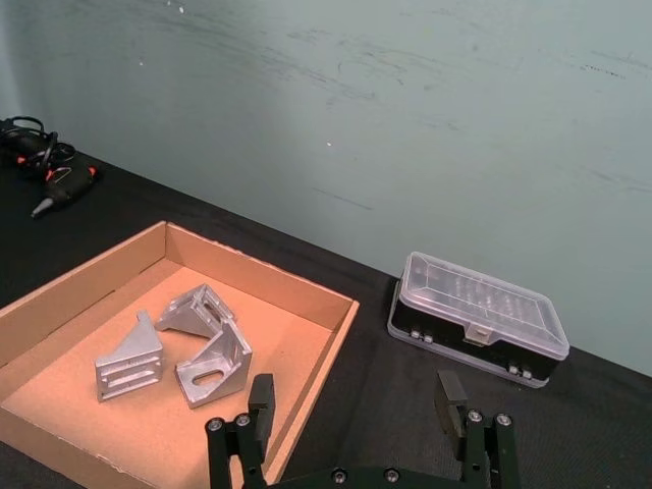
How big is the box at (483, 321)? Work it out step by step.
True size ≈ 15.9 cm
Opposite edges: (396, 290), (567, 352)
Size in pixels = √((567 - 396)² + (352 - 290)²) = 182 px
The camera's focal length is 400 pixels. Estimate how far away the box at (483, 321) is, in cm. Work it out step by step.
Distance = focal length · true size / size in pixels = 400 · 15.9 / 182 = 34.9 cm
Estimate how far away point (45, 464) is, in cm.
21.4
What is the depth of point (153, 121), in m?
0.819
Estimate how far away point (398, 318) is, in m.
0.371
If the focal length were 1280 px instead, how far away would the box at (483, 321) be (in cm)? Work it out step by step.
Distance = focal length · true size / size in pixels = 1280 · 15.9 / 182 = 111.8 cm
